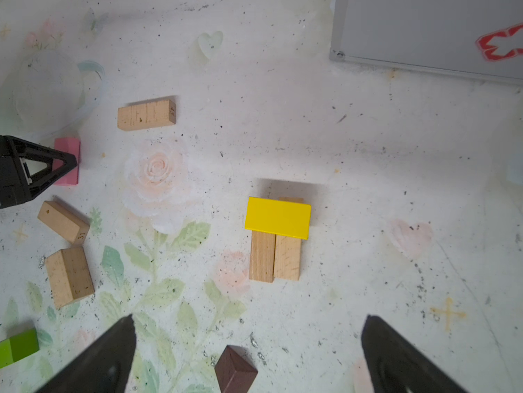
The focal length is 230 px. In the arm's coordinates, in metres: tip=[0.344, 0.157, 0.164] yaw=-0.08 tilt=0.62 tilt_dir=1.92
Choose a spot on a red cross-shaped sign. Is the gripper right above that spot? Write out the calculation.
Red cross-shaped sign: at (514, 40)
Spot straight below the gripper: (288, 265)
Gap right in the picture ≈ 0.164 m
Gap up in the picture ≈ 0.159 m
Picture right, in the arm's axes = (cos(yaw), sin(yaw)) = (cos(-0.08), sin(-0.08)) = (0.997, -0.080)
Picture up, in the arm's axes = (-sin(yaw), cos(yaw)) = (0.080, 0.997)
Move = gap right × picture right + gap up × picture up = 0.164 × (0.997, -0.080) + 0.159 × (0.080, 0.997) = (0.176, 0.145) m
Target = tip + move = (0.344, 0.157) + (0.176, 0.145) = (0.520, 0.302) m
Length of the move = √(0.176² + 0.145²) = 0.228 m
Lined up (within 0.02 m)? 0.228 ≥ 0.02, so no
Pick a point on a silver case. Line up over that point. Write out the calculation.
Silver case: at (445, 29)
Spot straight below the gripper: (288, 265)
Gap right in the picture ≈ 0.123 m
Gap up in the picture ≈ 0.171 m
Picture right, in the arm's axes = (cos(yaw), sin(yaw)) = (cos(-0.08), sin(-0.08)) = (0.997, -0.080)
Picture up, in the arm's axes = (-sin(yaw), cos(yaw)) = (0.080, 0.997)
Move = gap right × picture right + gap up × picture up = 0.123 × (0.997, -0.080) + 0.171 × (0.080, 0.997) = (0.136, 0.161) m
Target = tip + move = (0.344, 0.157) + (0.136, 0.161) = (0.480, 0.318) m
Length of the move = √(0.136² + 0.161²) = 0.211 m
Lined up to begin with (within 0.02 m)? 0.211 ≥ 0.02, so no
